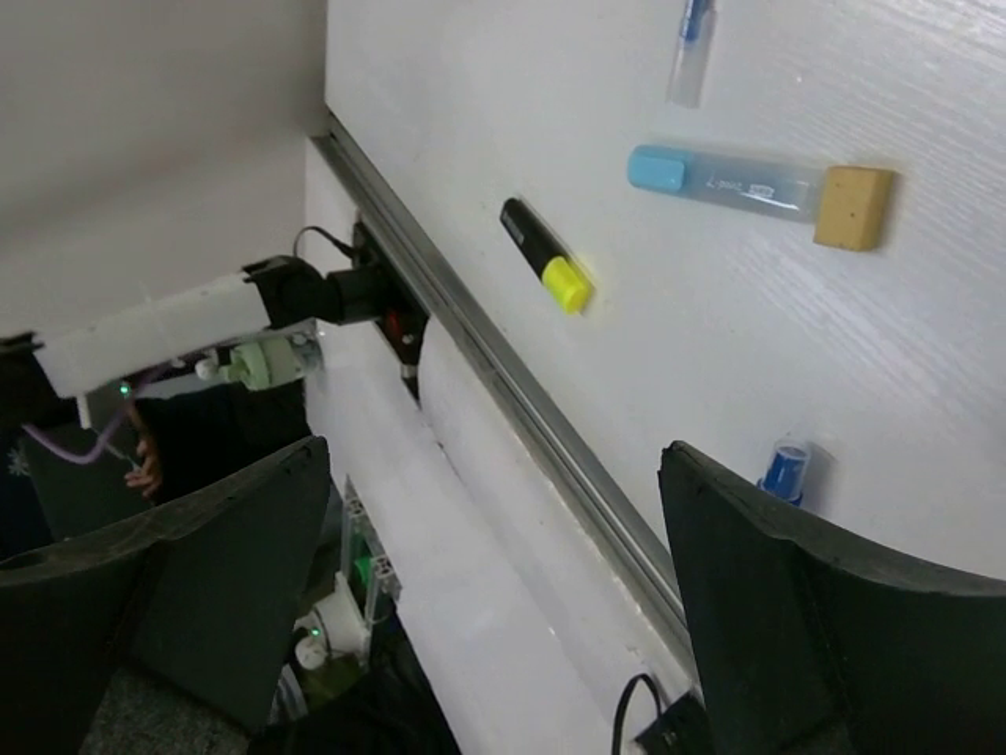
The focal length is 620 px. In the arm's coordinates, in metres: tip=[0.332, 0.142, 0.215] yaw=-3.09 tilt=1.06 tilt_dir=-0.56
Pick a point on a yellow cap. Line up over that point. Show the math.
Yellow cap: at (568, 283)
Where the gripper would land: (905, 328)
Offset right in the picture ≈ -0.211 m
Offset up in the picture ≈ -0.015 m, after correcting for the viewing angle (in raw pixels, the point is above the landing spot)
Picture right, in the arm's axes = (cos(yaw), sin(yaw)) = (cos(-3.09), sin(-3.09)) = (-0.999, -0.052)
Picture up, in the arm's axes = (-sin(yaw), cos(yaw)) = (0.052, -0.999)
Move = offset right × picture right + offset up × picture up = -0.211 × (-0.999, -0.052) + (-0.015) × (0.052, -0.999) = (0.210, 0.026) m
Target = tip + move = (0.332, 0.142) + (0.210, 0.026) = (0.542, 0.168) m
Distance to move = √(0.210² + 0.026²) = 0.212 m
Lined up already (within 0.02 m)? 0.212 ≥ 0.02, so no
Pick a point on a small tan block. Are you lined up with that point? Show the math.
Small tan block: at (854, 200)
Where the gripper would land: (905, 328)
Offset right in the picture ≈ -0.023 m
Offset up in the picture ≈ 0.050 m
Picture right, in the arm's axes = (cos(yaw), sin(yaw)) = (cos(-3.09), sin(-3.09)) = (-0.999, -0.052)
Picture up, in the arm's axes = (-sin(yaw), cos(yaw)) = (0.052, -0.999)
Move = offset right × picture right + offset up × picture up = -0.023 × (-0.999, -0.052) + 0.050 × (0.052, -0.999) = (0.026, -0.049) m
Target = tip + move = (0.332, 0.142) + (0.026, -0.049) = (0.358, 0.093) m
Distance to move = √(0.026² + (-0.049)²) = 0.055 m
Lined up (within 0.02 m)? 0.055 ≥ 0.02, so no
